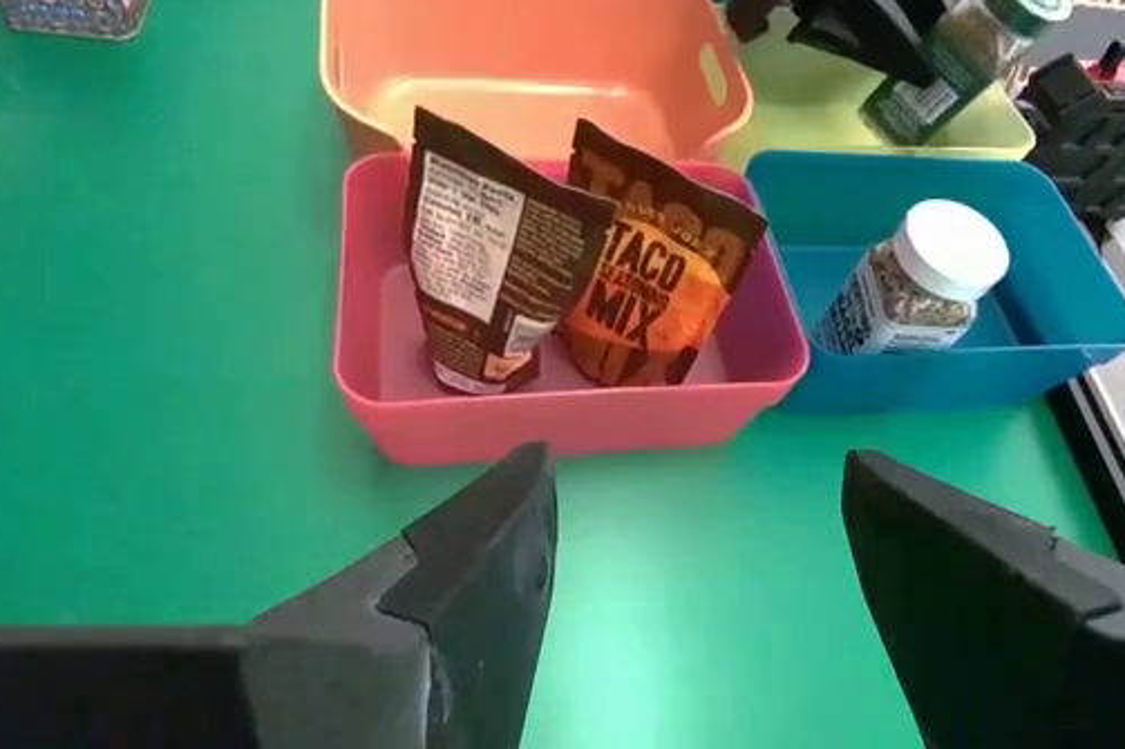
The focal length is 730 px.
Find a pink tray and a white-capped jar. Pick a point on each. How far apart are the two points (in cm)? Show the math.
Pink tray: pixel (432, 425), depth: about 27.2 cm
White-capped jar: pixel (904, 305), depth: about 30.2 cm
Gap across the image: about 19.4 cm
Depth gap = 30.2 - 27.2 = 3.0 cm
Distance = sqrt(gap across the image^2 + depth gap^2) = sqrt(19.4^2 + 3.0^2) = 19.6 cm
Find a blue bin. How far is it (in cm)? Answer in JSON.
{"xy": [1059, 323], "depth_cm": 39.5}
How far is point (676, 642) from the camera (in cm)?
29.1
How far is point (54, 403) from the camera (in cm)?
29.3
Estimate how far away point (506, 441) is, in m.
0.299
